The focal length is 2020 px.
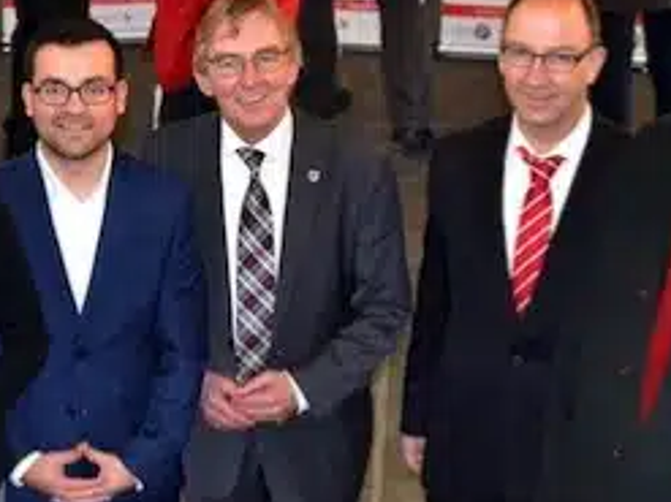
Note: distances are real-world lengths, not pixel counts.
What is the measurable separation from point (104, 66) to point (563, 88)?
2.67 feet

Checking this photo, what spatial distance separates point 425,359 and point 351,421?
19cm

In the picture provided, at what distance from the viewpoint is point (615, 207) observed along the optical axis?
3.35m

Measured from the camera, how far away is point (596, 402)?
3326 millimetres

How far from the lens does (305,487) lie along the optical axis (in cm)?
387

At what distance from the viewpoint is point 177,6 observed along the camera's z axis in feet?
19.7

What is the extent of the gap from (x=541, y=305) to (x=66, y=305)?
85cm

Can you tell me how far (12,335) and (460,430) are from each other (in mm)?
841

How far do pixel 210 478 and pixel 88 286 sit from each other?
1.59 feet

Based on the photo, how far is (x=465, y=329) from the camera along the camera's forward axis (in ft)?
12.1

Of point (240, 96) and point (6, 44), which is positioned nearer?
point (240, 96)

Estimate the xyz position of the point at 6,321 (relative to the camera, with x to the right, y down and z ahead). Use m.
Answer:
(-0.58, 0.13, 3.53)

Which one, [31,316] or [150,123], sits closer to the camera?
[31,316]

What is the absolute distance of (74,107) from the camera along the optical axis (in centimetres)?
355

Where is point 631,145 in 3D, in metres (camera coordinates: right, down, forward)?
(0.49, -0.18, 3.41)

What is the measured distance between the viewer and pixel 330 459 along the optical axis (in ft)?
12.7

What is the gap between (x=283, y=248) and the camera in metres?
3.76

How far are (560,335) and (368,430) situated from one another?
588mm

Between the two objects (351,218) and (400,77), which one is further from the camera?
(400,77)

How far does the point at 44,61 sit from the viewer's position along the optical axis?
11.7ft

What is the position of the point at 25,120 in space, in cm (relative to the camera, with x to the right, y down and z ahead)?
(-114, -48, 738)
